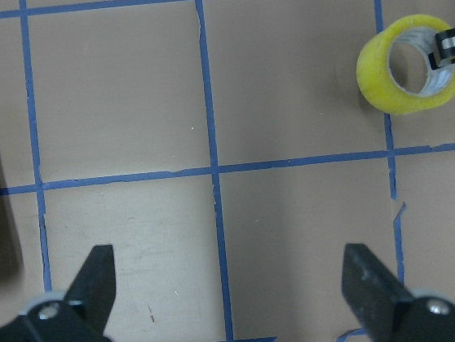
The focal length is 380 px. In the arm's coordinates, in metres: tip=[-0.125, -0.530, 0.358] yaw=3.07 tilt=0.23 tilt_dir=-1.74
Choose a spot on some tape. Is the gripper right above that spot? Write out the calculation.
Tape: at (416, 30)
Going straight down, the gripper lands at: (209, 197)
Error right in the picture ≈ 0.255 m
Error up in the picture ≈ 0.205 m
Picture right, in the arm's axes = (cos(yaw), sin(yaw)) = (cos(3.07), sin(3.07)) = (-0.997, 0.072)
Picture up, in the arm's axes = (-sin(yaw), cos(yaw)) = (-0.072, -0.997)
Move = error right · picture right + error up · picture up = 0.255 · (-0.997, 0.072) + 0.205 · (-0.072, -0.997) = (-0.269, -0.186) m
Target = tip + move = (-0.125, -0.530) + (-0.269, -0.186) = (-0.394, -0.716) m
Length of the move = √((-0.269)² + (-0.186)²) = 0.327 m
Lined up (within 0.02 m)? 0.327 ≥ 0.02, so no
